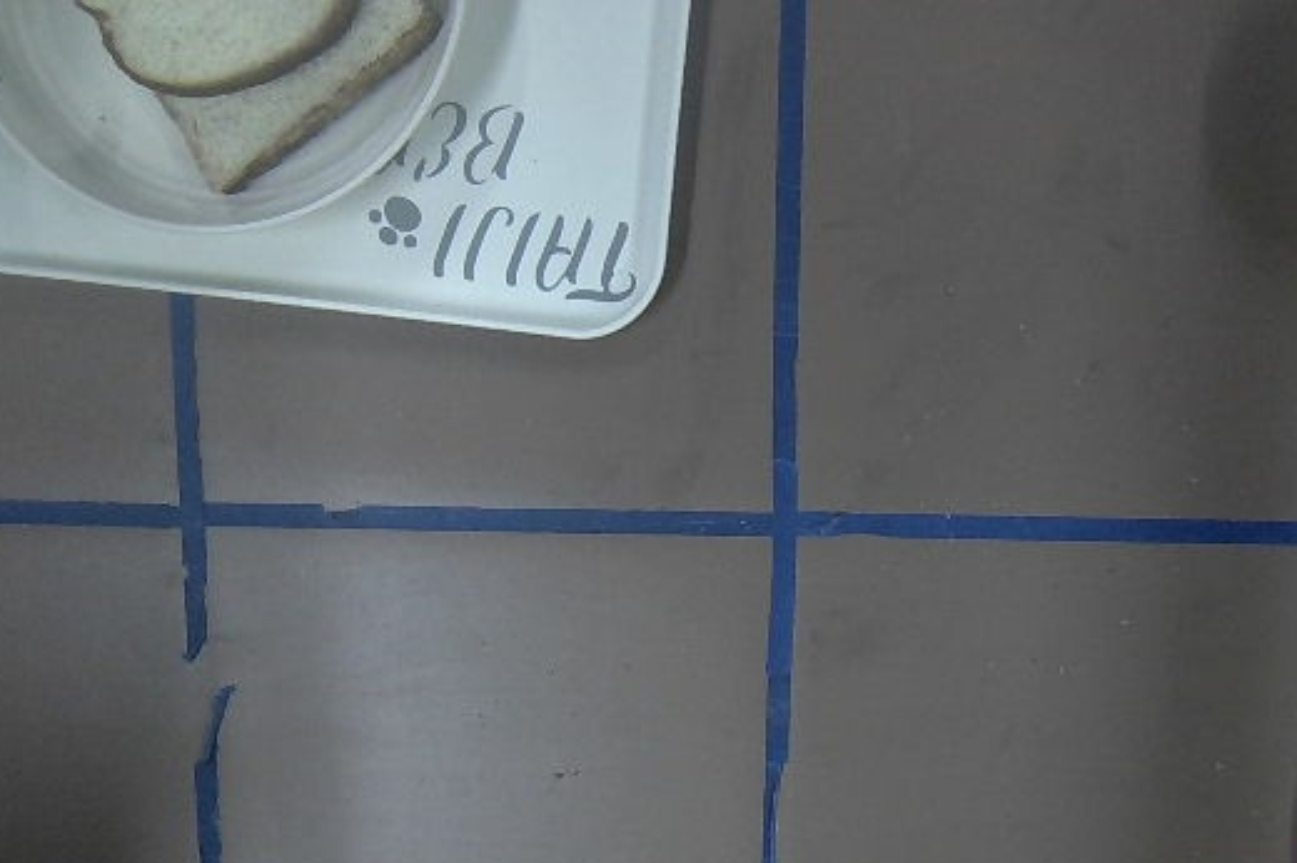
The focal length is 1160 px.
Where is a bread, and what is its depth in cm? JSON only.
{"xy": [180, 48], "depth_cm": 44.4}
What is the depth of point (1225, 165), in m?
0.454
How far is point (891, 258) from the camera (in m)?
0.461
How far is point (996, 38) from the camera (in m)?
0.447
